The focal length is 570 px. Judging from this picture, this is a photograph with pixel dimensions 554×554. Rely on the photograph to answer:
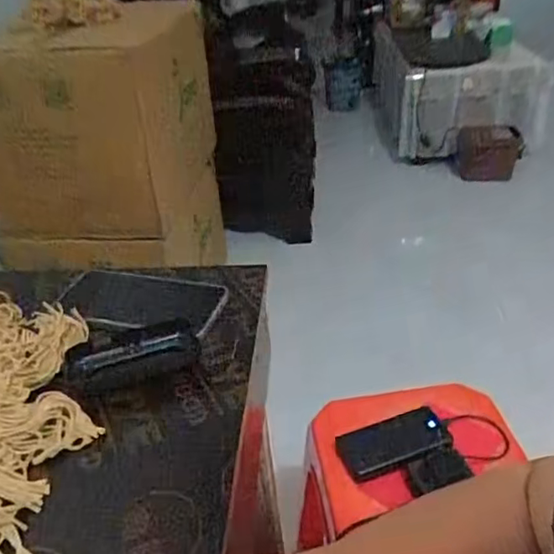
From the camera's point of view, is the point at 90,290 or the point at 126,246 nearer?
the point at 90,290

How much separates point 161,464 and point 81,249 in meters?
1.039

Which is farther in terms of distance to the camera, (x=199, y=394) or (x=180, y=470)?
(x=199, y=394)

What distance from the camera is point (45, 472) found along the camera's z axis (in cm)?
39.9

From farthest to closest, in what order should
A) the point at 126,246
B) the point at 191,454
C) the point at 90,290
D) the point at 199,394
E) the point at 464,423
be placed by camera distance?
the point at 126,246 → the point at 464,423 → the point at 90,290 → the point at 199,394 → the point at 191,454

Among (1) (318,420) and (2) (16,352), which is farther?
(1) (318,420)

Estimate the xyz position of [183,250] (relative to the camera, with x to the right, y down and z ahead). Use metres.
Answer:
(-0.268, -0.076, 1.617)

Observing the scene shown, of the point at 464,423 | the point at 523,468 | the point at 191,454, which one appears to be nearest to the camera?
the point at 523,468

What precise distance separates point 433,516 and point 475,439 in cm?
49.6

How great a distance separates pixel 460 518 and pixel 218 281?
1.048ft

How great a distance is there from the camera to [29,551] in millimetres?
355

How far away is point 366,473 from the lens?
784mm

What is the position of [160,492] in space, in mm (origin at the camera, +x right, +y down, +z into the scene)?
(-80, 147, 387)

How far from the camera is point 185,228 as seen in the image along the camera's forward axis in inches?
61.12

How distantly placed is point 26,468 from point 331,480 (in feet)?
1.621

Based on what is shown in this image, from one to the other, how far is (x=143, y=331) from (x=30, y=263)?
3.313ft

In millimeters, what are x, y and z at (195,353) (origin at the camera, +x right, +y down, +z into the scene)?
(-71, 68, 497)

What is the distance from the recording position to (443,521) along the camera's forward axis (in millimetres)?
353

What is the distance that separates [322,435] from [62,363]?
491 mm

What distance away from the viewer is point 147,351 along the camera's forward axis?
502 millimetres

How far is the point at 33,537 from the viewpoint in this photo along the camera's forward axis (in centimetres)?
36.3

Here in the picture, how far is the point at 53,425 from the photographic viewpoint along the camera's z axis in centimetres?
42.4

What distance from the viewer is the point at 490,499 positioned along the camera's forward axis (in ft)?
1.206
